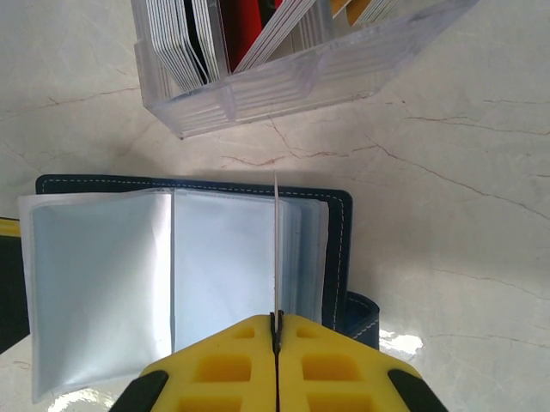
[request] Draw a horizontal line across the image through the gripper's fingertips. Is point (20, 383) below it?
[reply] yes
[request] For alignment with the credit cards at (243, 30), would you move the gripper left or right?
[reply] left
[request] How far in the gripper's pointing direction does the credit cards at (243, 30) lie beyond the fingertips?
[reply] about 53 mm
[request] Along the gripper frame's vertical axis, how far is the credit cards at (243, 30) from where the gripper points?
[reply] up 76 mm
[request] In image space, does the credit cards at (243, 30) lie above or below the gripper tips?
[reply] above
